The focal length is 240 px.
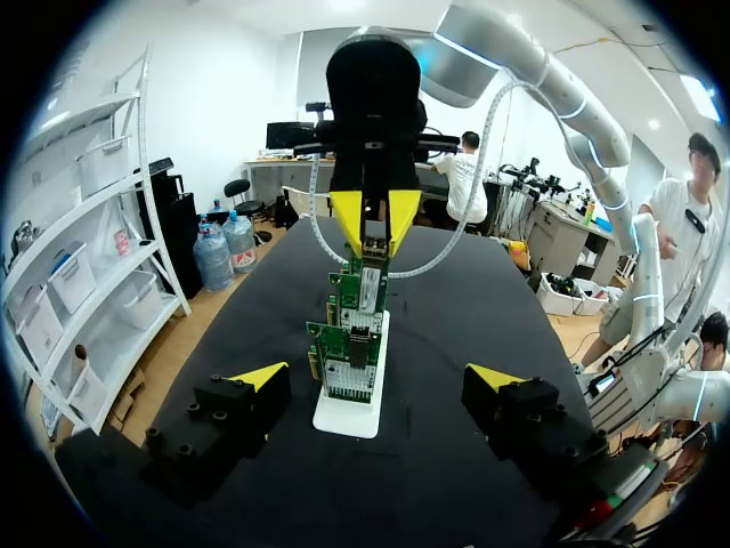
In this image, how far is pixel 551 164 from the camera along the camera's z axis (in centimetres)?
228.6

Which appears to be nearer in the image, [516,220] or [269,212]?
[516,220]

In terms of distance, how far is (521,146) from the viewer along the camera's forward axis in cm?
231.2

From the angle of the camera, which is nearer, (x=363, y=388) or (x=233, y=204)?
(x=363, y=388)

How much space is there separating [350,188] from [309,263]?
1.396 feet

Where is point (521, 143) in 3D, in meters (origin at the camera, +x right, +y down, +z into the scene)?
(1.860, -1.736, 2.287)

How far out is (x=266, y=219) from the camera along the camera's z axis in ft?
8.895

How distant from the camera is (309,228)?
2.326ft

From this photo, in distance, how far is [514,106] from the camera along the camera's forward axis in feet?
6.683

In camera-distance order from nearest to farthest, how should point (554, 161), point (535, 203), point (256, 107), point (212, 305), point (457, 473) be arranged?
point (457, 473) < point (212, 305) < point (535, 203) < point (256, 107) < point (554, 161)

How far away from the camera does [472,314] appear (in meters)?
0.445

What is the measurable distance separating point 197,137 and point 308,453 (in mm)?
2397

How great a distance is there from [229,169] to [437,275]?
98.25 inches

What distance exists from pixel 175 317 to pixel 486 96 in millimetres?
3791

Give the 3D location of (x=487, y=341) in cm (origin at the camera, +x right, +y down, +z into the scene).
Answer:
(20.0, 11.2, 38.7)

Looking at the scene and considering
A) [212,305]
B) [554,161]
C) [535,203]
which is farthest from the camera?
[554,161]

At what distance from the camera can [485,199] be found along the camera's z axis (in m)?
1.973

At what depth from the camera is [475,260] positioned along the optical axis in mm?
626

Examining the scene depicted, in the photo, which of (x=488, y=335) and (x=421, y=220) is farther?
(x=421, y=220)

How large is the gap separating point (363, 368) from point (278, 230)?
2.575 m

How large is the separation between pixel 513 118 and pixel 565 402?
3.225 m

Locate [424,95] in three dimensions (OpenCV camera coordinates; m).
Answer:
(0.586, -2.208, 2.221)

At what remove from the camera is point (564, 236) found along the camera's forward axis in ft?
4.969
